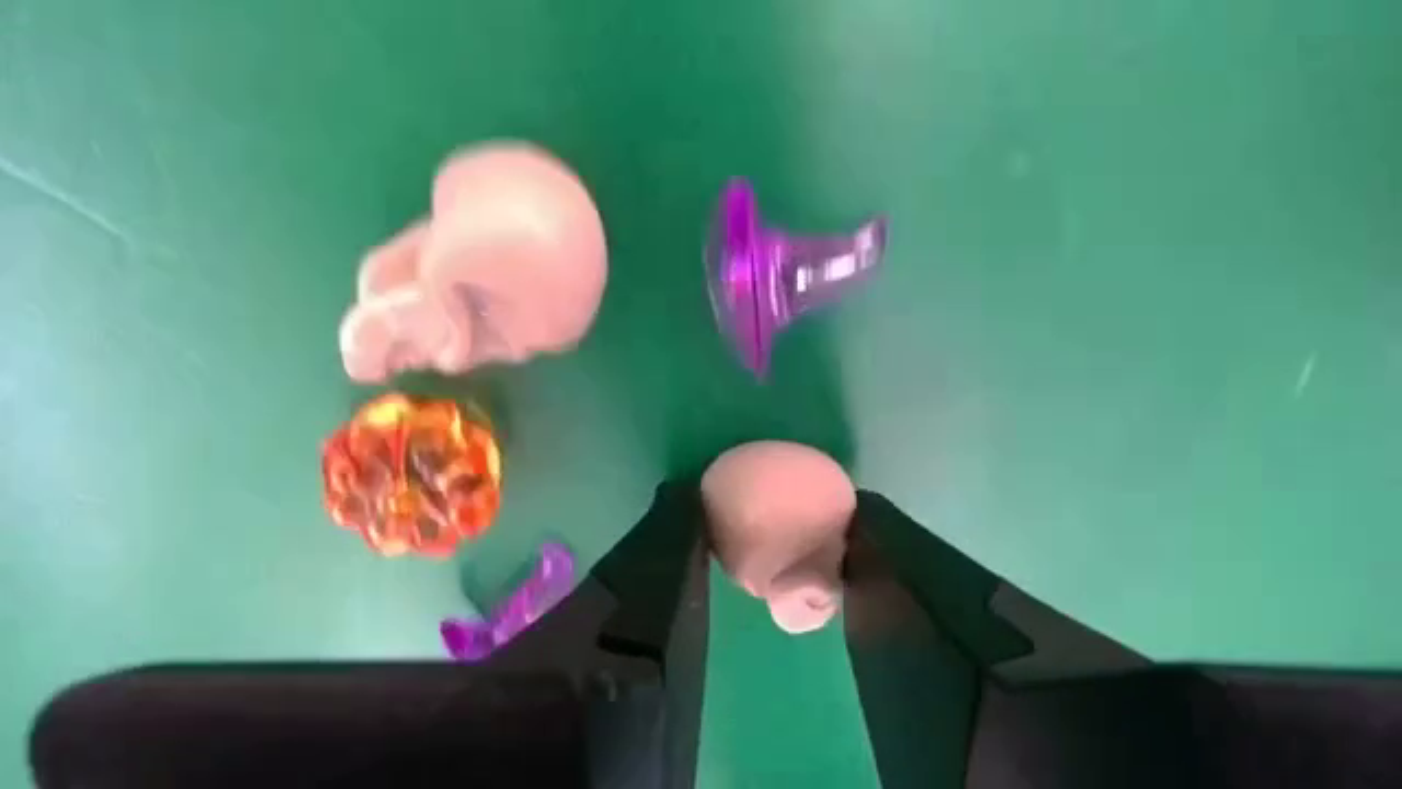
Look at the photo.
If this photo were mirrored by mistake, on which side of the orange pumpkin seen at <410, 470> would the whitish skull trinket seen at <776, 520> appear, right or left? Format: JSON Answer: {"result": "left"}
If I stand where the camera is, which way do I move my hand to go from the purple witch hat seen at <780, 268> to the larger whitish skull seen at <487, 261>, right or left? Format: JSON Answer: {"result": "left"}
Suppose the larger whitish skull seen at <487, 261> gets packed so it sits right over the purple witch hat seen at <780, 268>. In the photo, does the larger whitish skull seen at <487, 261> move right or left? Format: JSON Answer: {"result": "right"}
